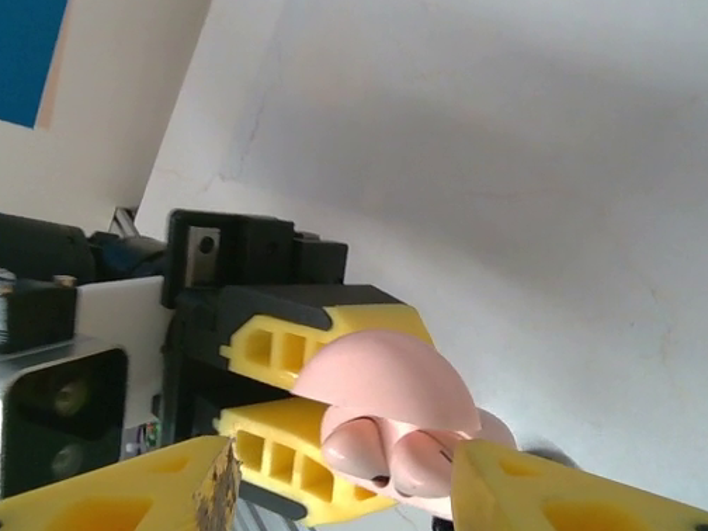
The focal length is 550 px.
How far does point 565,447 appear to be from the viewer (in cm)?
26.2

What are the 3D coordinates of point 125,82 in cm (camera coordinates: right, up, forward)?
(-28.4, 22.8, 67.2)

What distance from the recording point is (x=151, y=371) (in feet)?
0.617

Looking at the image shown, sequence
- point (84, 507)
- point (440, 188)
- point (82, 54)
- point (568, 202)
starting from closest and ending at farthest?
1. point (84, 507)
2. point (568, 202)
3. point (440, 188)
4. point (82, 54)

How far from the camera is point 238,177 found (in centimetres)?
52.0

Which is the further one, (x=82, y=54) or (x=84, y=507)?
(x=82, y=54)

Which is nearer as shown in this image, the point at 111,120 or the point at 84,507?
the point at 84,507

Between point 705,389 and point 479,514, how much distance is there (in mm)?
192

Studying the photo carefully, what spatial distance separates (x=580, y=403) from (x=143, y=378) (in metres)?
0.194

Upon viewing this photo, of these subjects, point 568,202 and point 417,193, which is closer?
point 568,202

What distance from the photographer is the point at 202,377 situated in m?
0.179

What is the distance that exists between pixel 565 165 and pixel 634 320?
0.085 metres

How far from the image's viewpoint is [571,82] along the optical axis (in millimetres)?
286

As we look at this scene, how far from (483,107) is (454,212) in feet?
0.209

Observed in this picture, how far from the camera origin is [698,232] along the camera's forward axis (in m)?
0.235

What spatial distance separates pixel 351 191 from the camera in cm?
39.9

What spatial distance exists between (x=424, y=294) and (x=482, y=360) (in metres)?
0.056

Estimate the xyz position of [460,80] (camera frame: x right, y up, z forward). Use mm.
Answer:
(65, 113, 339)

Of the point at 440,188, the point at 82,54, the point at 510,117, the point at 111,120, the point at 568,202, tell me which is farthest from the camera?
the point at 111,120

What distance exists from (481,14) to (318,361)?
284 millimetres

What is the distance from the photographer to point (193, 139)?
605mm

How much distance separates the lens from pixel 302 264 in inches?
7.95

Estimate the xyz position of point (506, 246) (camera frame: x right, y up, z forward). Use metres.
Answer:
(0.082, 0.010, 0.300)
